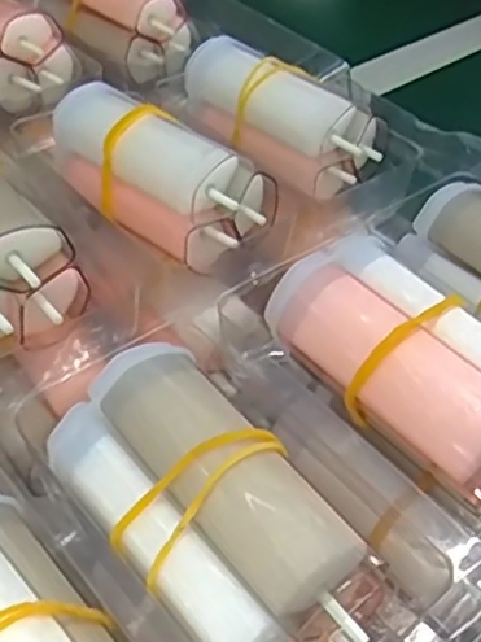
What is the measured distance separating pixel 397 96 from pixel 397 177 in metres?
0.620

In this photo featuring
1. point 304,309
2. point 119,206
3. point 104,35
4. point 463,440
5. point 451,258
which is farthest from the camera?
point 104,35

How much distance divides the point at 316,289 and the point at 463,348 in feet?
0.113

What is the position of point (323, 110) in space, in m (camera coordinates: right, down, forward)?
(0.025, -0.063, 0.231)

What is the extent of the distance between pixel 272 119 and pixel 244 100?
0.014m

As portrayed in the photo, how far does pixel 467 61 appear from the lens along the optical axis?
739 millimetres

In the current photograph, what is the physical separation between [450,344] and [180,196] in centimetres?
8.1

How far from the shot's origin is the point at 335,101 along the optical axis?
0.230 meters

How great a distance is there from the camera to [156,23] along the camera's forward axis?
0.285 meters

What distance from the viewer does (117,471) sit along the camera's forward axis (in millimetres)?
146

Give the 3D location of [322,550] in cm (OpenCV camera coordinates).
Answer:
(1.4, 3.8, 12.6)

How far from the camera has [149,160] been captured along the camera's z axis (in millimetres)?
209

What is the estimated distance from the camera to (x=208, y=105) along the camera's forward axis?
0.852 ft

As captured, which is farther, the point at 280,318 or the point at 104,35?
the point at 104,35

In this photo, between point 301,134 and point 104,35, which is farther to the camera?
point 104,35

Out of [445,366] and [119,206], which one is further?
[119,206]

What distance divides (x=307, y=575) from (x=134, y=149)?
13.2 cm

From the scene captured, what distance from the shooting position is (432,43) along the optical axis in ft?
2.493

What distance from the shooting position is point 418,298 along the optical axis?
0.171 metres

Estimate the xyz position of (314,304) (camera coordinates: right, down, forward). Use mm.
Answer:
(17, -4, 171)

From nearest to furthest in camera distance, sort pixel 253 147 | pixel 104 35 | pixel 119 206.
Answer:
pixel 119 206 → pixel 253 147 → pixel 104 35

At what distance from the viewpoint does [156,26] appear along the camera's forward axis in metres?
0.285
